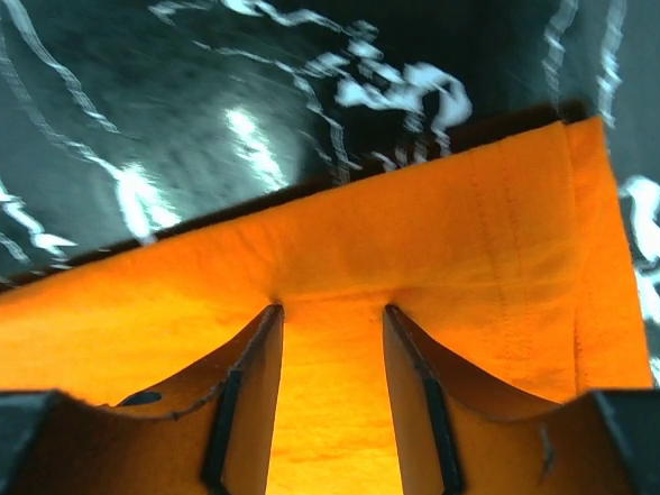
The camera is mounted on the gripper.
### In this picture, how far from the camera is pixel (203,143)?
12.3cm

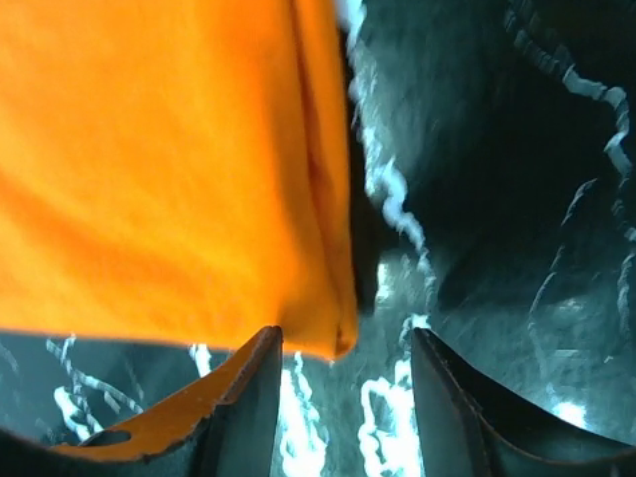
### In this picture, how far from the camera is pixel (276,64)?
12.7cm

